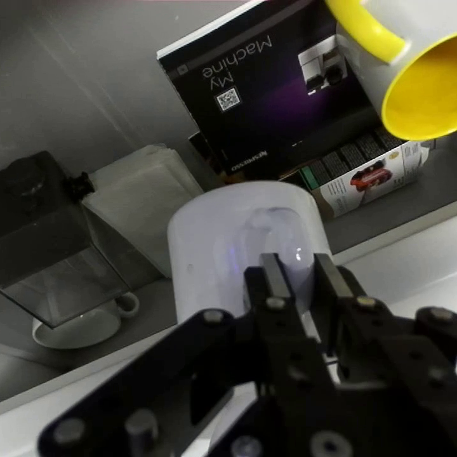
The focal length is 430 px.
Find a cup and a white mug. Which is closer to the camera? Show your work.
Cup: at (91, 327), depth ~ 51.7 cm
White mug: at (249, 219), depth ~ 18.2 cm
Compare the depths: 18.2 < 51.7
Answer: white mug
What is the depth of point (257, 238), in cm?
17.7
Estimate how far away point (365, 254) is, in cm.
29.0
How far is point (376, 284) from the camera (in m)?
0.277
